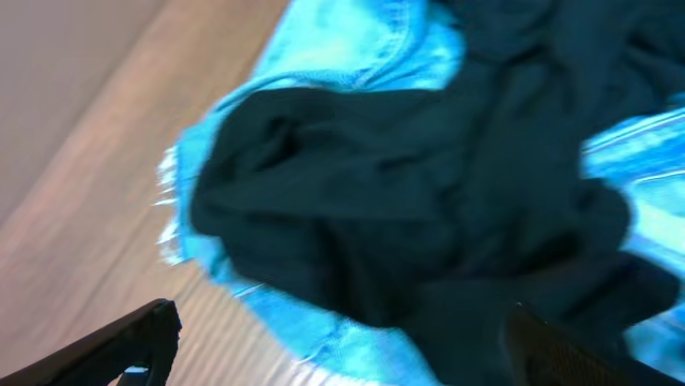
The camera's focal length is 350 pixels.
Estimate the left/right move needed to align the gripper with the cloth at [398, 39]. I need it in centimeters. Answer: 4.1 centimeters to the right
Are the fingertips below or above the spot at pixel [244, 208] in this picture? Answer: below
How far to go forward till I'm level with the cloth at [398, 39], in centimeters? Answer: around 20.1 centimeters
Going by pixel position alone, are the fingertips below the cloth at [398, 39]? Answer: yes
